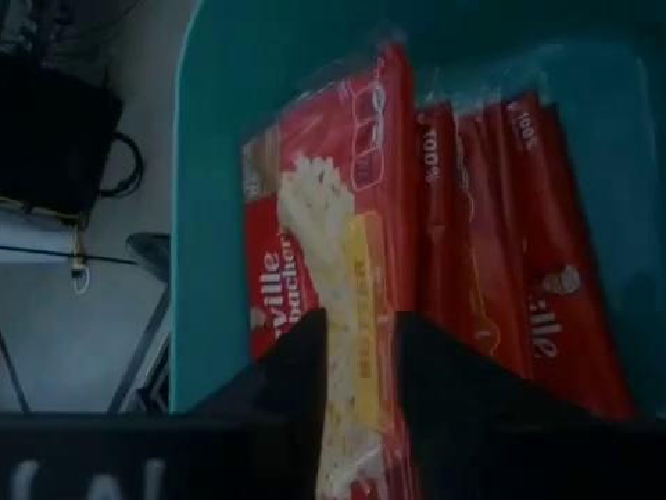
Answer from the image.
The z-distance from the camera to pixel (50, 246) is 207 centimeters.
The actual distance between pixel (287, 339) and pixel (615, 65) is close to 20 centimeters.
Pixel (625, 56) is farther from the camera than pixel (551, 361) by 3 centimeters.
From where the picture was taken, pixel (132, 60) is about 205 centimeters away.
